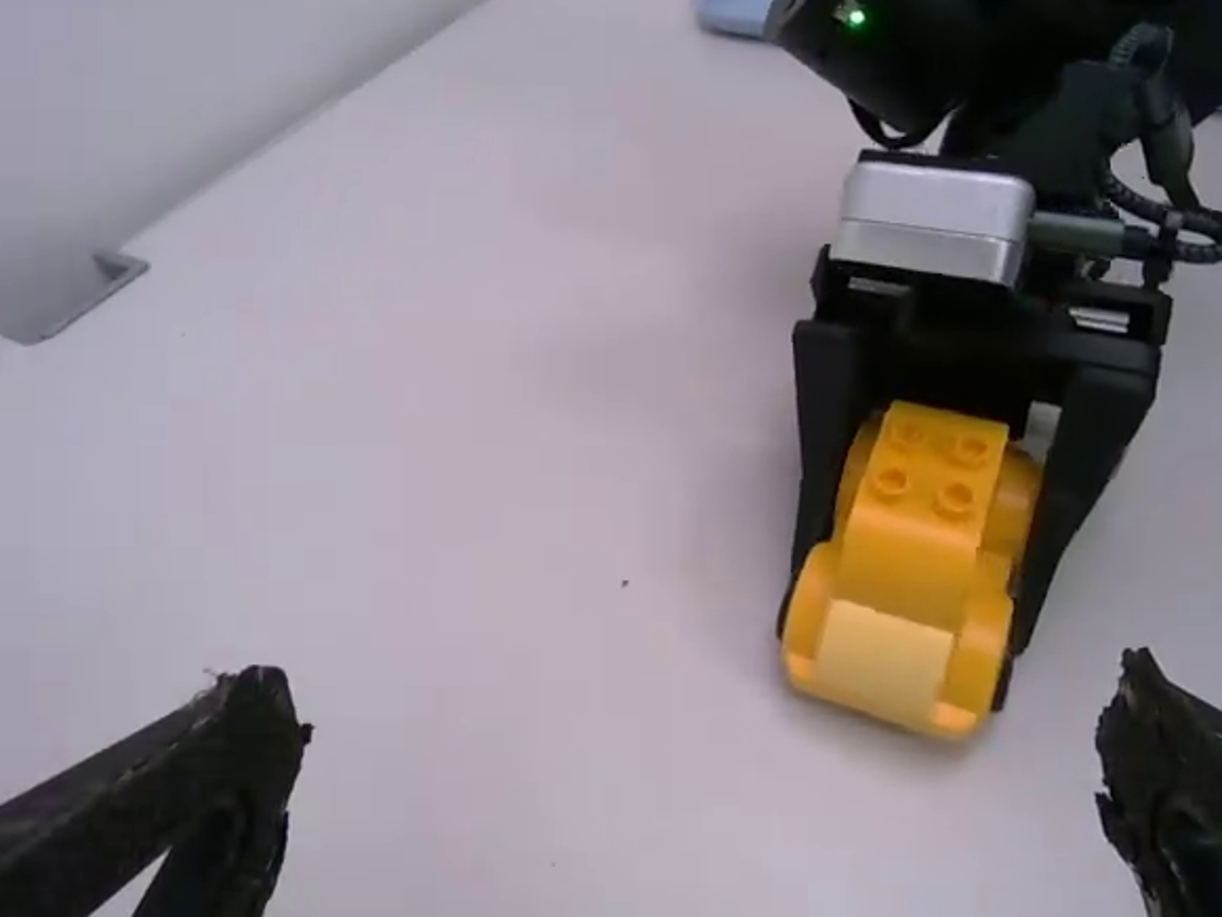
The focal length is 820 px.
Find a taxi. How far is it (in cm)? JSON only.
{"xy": [920, 562], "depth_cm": 20.3}
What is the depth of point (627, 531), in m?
0.28
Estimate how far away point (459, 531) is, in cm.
28.5
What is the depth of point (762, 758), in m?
0.23
